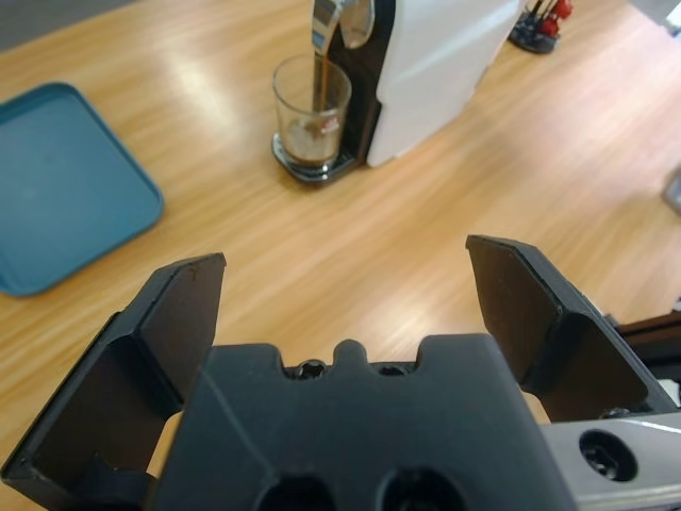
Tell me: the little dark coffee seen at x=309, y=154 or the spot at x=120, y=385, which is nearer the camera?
the spot at x=120, y=385
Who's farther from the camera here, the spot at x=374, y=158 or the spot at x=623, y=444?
the spot at x=374, y=158
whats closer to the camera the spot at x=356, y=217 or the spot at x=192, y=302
the spot at x=192, y=302
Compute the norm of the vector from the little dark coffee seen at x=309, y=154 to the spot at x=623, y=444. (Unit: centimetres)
about 33.2 cm
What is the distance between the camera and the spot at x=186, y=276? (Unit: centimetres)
about 9.4 cm
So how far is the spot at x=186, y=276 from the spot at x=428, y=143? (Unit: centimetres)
about 41.4 cm
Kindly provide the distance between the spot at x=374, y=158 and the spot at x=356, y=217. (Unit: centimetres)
about 7.6 cm
